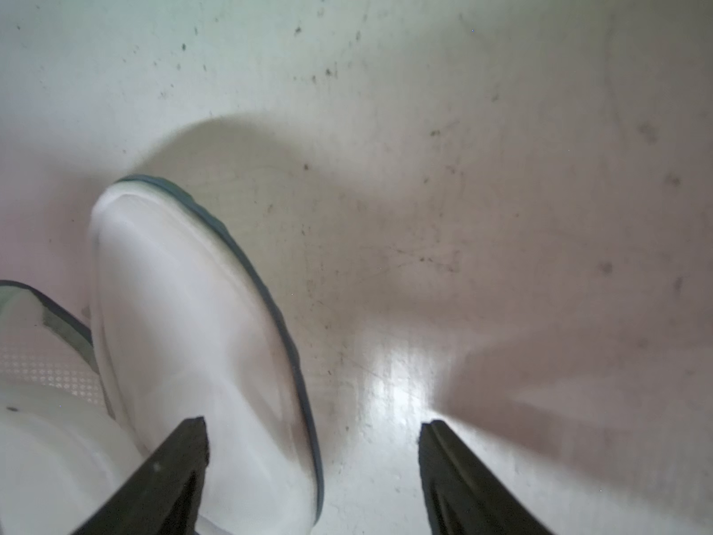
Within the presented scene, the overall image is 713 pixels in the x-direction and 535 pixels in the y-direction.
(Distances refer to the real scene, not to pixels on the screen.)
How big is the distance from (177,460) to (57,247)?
0.196 meters

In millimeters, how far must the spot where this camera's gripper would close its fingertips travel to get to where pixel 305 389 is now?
38

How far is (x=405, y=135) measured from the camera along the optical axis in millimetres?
97

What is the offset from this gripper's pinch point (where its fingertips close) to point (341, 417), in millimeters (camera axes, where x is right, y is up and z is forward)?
(4, -9, 33)

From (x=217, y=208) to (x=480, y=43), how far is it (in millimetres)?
107

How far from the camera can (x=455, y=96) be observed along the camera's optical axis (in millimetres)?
91

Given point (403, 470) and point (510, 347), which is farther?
point (403, 470)

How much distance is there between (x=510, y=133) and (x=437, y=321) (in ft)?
0.186

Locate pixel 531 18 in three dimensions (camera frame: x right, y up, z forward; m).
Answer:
(0.045, 0.060, 0.083)

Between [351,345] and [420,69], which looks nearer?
[420,69]

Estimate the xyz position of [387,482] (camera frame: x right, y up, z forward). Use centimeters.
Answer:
(1.2, -8.2, 12.6)

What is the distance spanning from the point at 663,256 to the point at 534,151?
39mm

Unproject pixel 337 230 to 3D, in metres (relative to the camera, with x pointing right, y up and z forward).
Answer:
(-0.008, 0.013, 0.110)

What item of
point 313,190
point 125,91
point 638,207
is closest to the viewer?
point 638,207

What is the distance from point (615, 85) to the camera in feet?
0.267

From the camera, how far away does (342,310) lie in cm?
11.7

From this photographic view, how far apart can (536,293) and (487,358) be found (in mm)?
24

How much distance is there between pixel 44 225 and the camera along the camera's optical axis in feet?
0.584

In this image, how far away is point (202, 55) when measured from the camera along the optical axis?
0.371 feet

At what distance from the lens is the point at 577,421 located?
99 mm

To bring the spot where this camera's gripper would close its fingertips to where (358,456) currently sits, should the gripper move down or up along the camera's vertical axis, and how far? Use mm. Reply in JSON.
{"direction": "down", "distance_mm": 24}

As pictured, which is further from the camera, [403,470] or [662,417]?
[403,470]

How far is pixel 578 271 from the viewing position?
91mm

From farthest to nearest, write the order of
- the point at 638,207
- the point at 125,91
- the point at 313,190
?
the point at 125,91 > the point at 313,190 > the point at 638,207

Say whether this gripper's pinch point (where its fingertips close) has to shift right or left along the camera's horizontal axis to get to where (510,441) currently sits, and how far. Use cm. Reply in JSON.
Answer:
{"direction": "right", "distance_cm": 6.1}

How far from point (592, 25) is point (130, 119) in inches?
6.85

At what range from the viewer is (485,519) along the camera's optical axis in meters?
0.066
